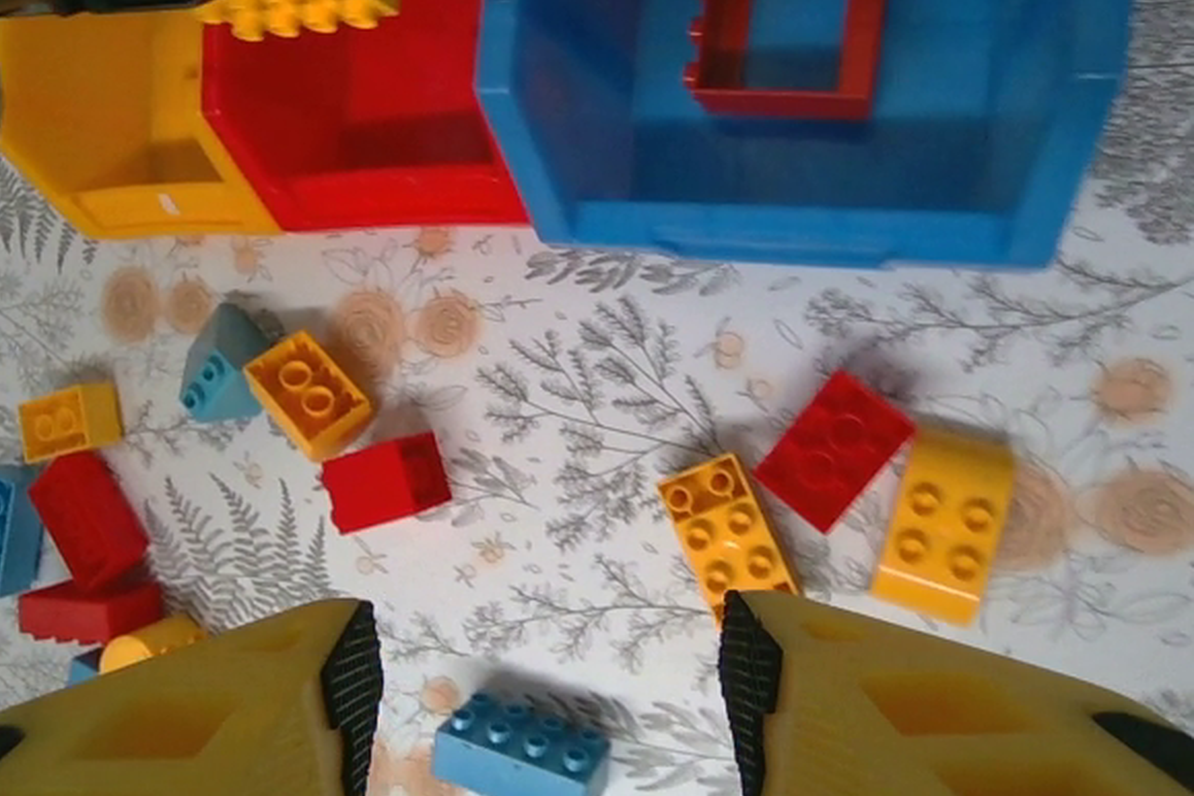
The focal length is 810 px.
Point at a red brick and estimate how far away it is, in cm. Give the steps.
Location: (838, 444)
Endpoints: (790, 506), (880, 395)
Span in pixels = √((880 − 790)² + (506 − 395)²) = 143 px
Actual span ≈ 4.8 cm
Distance from the camera = focal length × actual span ÷ span in pixels = 810 × 4.8 ÷ 143 = 27.2 cm
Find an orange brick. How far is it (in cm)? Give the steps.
Location: (728, 533)
Endpoints: (685, 555), (768, 518)
Span in pixels = √((768 − 685)² + (555 − 518)²) = 91 px
Actual span ≈ 3.2 cm
Distance from the camera = focal length × actual span ÷ span in pixels = 810 × 3.2 ÷ 91 = 28.5 cm
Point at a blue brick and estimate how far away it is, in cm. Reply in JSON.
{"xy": [520, 753], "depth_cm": 30.4}
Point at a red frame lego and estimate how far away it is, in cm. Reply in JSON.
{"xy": [869, 5], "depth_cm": 25.6}
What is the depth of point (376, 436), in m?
0.362
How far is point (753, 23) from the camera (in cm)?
29.9
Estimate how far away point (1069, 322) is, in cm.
26.4
